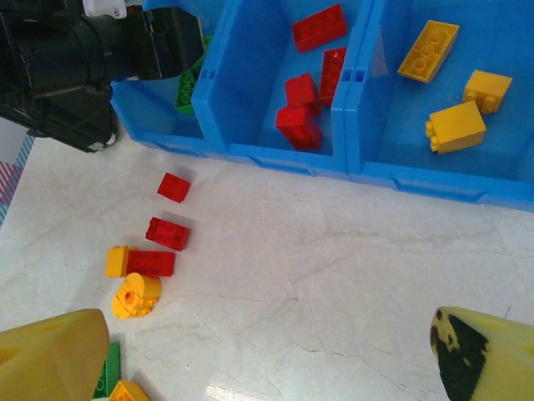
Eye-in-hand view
1. In a Ken Burns effect going from the yellow brick near (421,64) to the orange lego near (136,296), does the view drift right or left?
left
2. Tallying items from right to left across the image, does the orange lego near (136,296) get tallied before the yellow brick near (421,64)?
no
